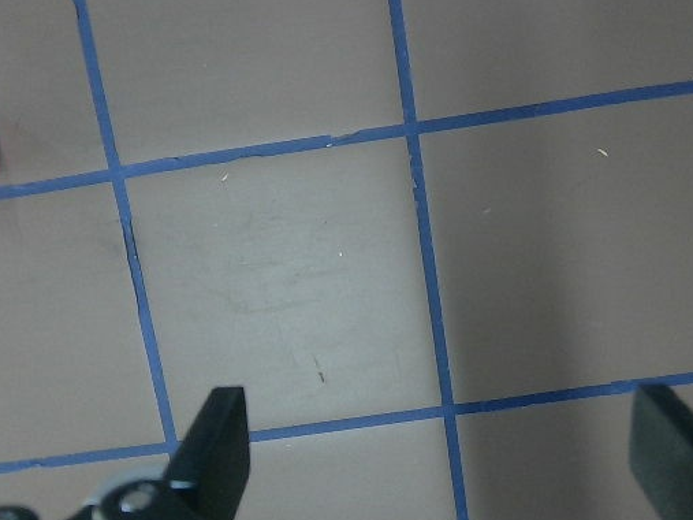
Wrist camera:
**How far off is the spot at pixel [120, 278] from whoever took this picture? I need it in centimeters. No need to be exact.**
I'd say 54 centimeters.

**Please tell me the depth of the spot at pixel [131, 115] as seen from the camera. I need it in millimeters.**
Estimated at 518 millimeters.

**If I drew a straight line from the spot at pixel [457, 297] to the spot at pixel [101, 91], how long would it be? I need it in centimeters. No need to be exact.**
About 33 centimeters.

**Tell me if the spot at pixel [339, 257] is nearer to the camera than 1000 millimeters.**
yes

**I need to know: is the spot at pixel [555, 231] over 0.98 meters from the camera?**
no

